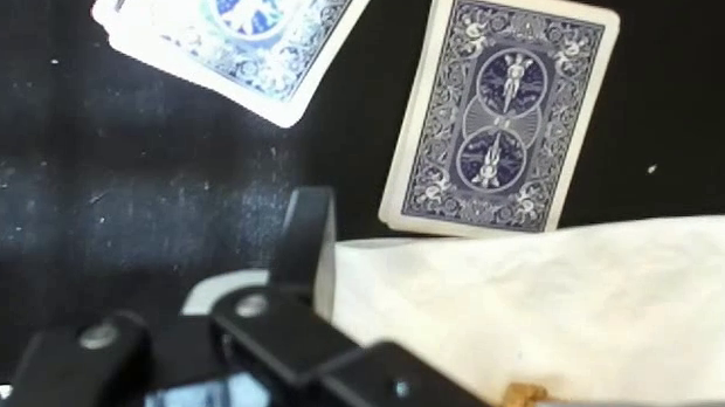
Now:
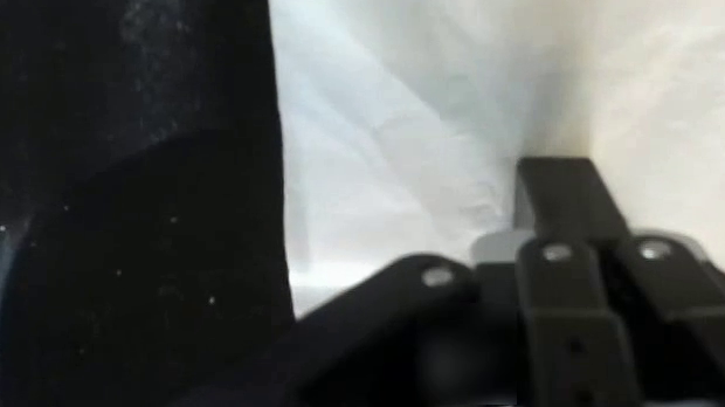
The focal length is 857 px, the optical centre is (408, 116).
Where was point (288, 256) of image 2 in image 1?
hidden
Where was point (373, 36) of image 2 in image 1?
[376, 281]
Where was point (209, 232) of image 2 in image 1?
hidden
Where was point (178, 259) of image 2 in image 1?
hidden
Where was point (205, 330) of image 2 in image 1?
out of view
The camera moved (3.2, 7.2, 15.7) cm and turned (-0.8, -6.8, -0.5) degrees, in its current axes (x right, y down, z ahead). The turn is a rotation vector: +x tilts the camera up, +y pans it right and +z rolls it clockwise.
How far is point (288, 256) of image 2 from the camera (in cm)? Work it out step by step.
In image 1: hidden, so can't triangulate
Depth: about 17.4 cm
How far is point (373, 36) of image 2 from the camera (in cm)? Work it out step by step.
In image 1: (376, 281)
Lens distortion: small
Corrected for the turn = (376, 281) rotated by (0.8, 6.8, 0.5) degrees = (476, 269)
Disparity in y = 269 - 36 = 233 px
Pixels from centre = 269 - 116 = 153 px
Depth = (focal length * move down - pixels from centre * move ahead) / disparity = (857 * 7.2 - 153 * 15.7) / 233 = (6170.4 - 2402.1) / 233 = 3768.3 / 233 = 16.2 cm
